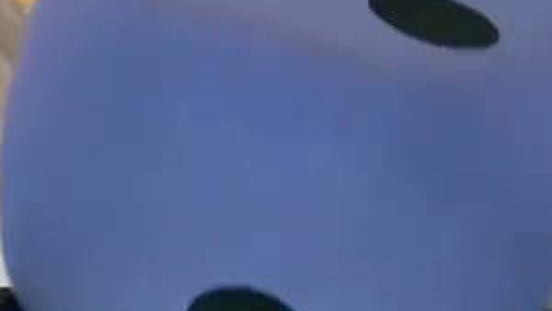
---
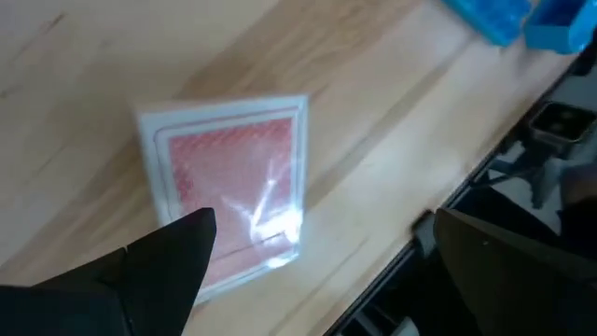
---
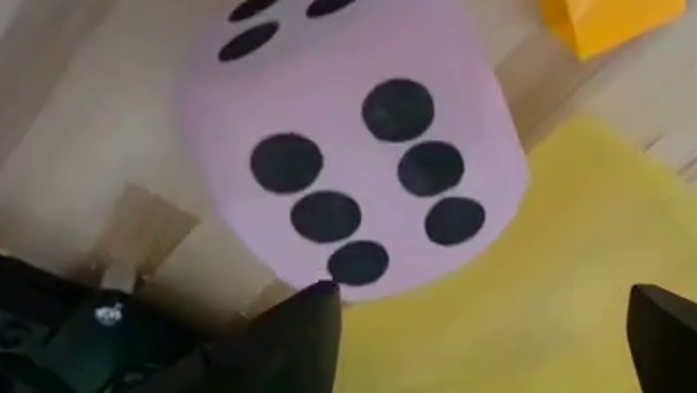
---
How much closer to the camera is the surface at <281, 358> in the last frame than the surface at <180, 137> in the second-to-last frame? 3.6 cm
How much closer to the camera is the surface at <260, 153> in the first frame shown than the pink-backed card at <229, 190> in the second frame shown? 6.4 cm
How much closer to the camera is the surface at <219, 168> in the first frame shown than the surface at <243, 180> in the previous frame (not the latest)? 6.5 cm
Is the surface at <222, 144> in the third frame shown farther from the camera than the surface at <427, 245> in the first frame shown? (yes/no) yes
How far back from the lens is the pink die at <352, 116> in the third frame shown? ~13.5 cm
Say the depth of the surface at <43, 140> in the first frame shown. ~7.6 cm
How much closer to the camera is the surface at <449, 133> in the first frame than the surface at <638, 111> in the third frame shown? 16.3 cm
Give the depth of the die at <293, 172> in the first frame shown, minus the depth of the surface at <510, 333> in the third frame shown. -24.1 cm
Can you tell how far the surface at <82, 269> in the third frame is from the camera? ~25.5 cm
